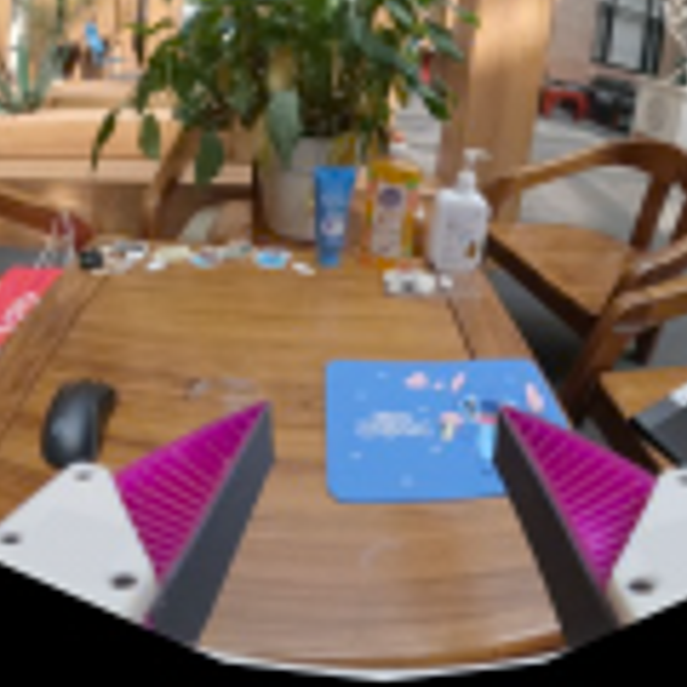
Distance of pixel (672, 54) from camera < 300cm?

Nope.

Is distance camera to pixel (180, 157) smaller than 60cm?

Nope.

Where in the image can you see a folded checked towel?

Not in frame.

please estimate depth for the potted plant at (300, 37)
Answer in centimeters.

102.0

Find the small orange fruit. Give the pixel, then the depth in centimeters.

Can't see any small orange fruit.

